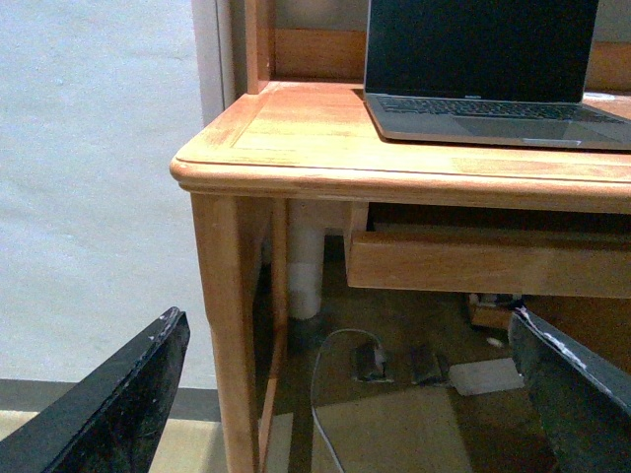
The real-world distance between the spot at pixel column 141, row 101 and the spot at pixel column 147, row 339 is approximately 56.6 cm.
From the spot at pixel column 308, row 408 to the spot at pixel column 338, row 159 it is 80.5 cm.
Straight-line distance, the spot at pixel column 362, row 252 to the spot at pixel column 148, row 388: 27.4 cm.
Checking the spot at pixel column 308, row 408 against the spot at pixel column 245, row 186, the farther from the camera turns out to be the spot at pixel column 308, row 408.
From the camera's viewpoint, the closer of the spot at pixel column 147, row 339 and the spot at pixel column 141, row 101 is the spot at pixel column 147, row 339.
